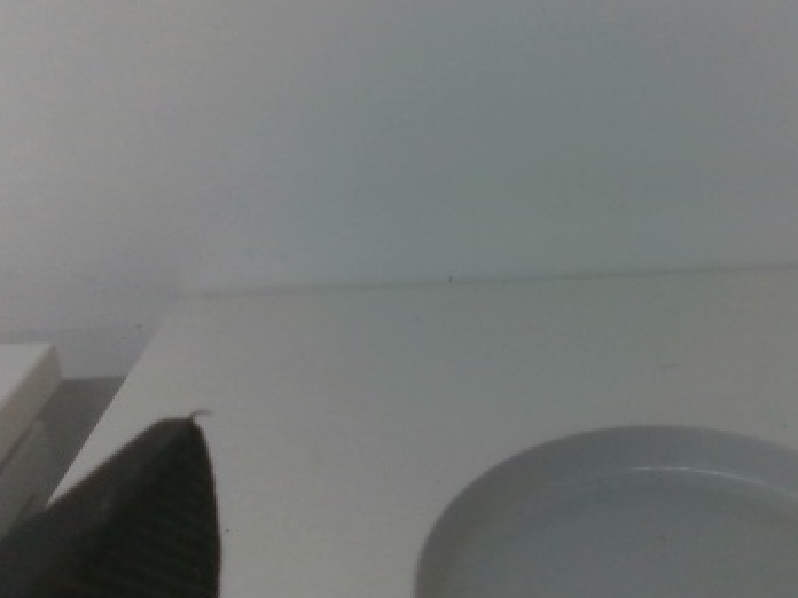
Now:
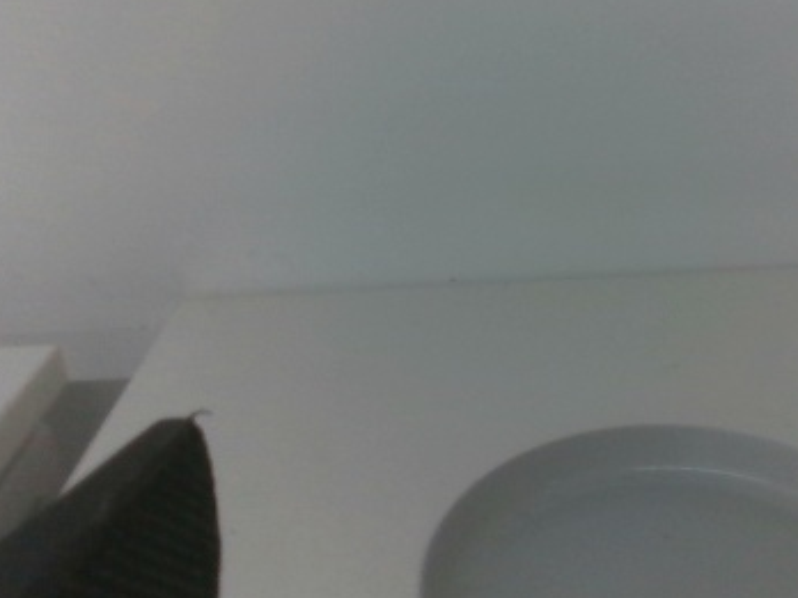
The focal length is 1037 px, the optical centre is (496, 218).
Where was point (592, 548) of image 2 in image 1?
[590, 549]
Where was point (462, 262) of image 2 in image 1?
[460, 261]
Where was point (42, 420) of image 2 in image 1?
[37, 418]
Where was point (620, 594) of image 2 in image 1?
[617, 596]
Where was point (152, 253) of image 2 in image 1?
[149, 250]
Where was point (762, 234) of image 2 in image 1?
[763, 235]
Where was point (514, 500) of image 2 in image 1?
[511, 500]
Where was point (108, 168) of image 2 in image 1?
[106, 165]
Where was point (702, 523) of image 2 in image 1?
[701, 524]
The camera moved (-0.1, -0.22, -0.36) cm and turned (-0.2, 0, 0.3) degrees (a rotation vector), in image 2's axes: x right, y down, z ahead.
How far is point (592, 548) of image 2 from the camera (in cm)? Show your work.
Same point in image 1: (590, 549)
Lens distortion: small
Without the rotation = (590, 549) rotated by (0.2, 0, -0.3) degrees = (592, 545)
Parallax in y = 545 − 548 = -3 px, too small to triangulate
Estimated depth ≈ 41.7 cm
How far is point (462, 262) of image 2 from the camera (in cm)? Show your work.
Same point in image 1: (460, 261)
Lens distortion: small
Without the rotation = (460, 261) rotated by (0.2, 0, -0.3) degrees = (460, 258)
Parallax in y = 258 − 262 = -4 px, too small to triangulate
Estimated depth ≈ 65.5 cm
